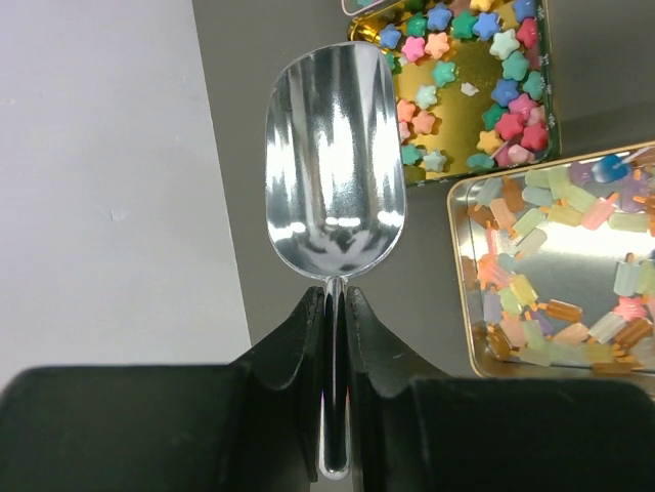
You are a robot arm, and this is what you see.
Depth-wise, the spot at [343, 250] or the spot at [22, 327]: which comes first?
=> The spot at [343, 250].
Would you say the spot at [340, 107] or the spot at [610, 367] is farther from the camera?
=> The spot at [610, 367].
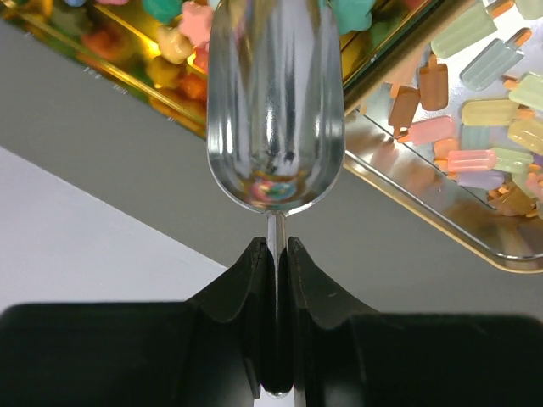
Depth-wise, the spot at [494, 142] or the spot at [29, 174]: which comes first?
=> The spot at [494, 142].
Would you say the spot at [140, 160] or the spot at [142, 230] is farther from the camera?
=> The spot at [142, 230].
